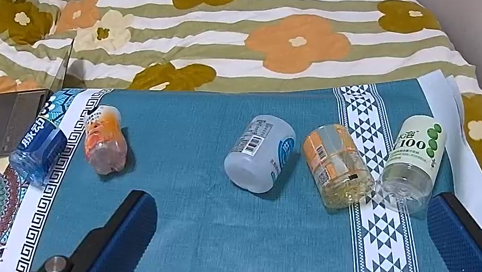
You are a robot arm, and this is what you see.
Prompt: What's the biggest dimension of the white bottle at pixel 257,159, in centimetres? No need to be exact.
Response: Probably 9cm.

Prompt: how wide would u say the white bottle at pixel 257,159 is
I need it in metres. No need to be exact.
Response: Roughly 0.06m.

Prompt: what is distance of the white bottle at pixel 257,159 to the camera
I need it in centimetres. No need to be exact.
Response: Roughly 34cm.

